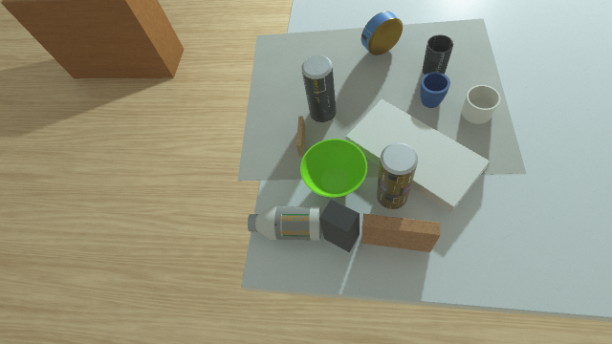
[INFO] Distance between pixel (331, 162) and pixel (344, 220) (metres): 0.16
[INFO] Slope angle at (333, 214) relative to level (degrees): 0
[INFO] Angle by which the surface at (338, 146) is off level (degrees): 64
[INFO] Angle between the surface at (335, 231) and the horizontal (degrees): 89
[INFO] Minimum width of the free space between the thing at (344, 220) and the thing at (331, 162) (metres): 0.02
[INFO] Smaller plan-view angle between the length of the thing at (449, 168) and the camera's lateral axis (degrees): 42
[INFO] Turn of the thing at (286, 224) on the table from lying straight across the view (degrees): 3
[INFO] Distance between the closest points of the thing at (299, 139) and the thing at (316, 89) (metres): 0.02
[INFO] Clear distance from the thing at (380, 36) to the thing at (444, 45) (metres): 0.07
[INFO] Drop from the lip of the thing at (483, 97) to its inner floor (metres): 0.04
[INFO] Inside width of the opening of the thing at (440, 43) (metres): 0.04
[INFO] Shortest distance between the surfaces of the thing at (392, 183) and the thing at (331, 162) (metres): 0.02
